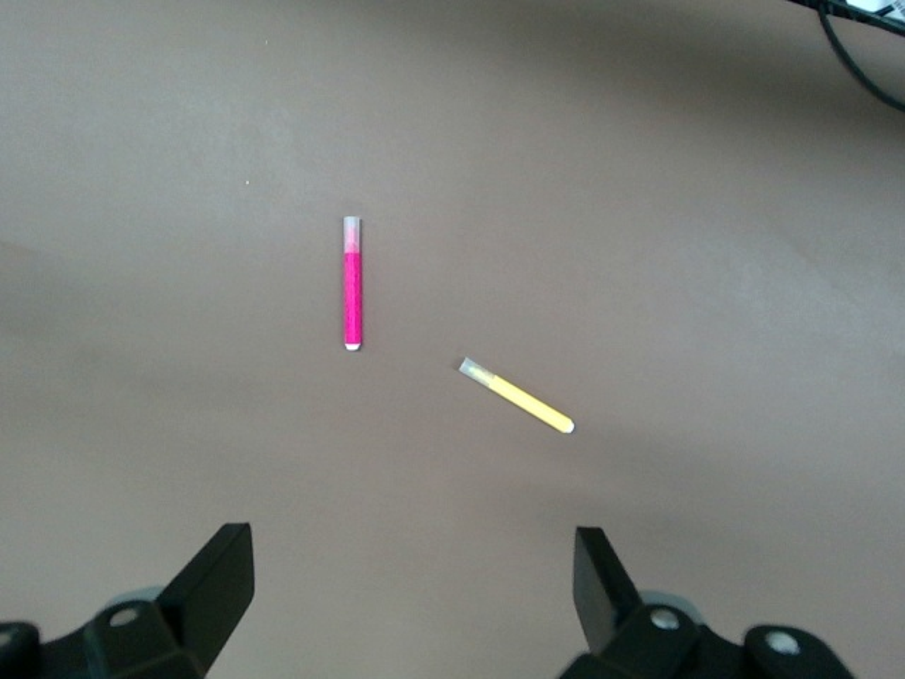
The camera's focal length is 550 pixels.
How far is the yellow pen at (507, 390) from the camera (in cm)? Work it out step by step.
Physical size: about 13.3 cm
Edges: (463, 363), (573, 430)
Size in the image = sqrt((573 - 463)^2 + (430 - 363)^2) = 129 px
Distance = focal length * physical size / size in the image = 550 * 13.3 / 129 = 56.7 cm
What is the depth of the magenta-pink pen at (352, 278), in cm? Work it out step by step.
Physical size: about 13.3 cm
Edges: (352, 217), (352, 350)
Size in the image = 350 - 217 = 133 px
Distance = focal length * physical size / size in the image = 550 * 13.3 / 133 = 55.0 cm
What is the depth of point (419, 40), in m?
0.53
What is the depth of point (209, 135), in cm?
54.3
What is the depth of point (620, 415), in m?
0.57
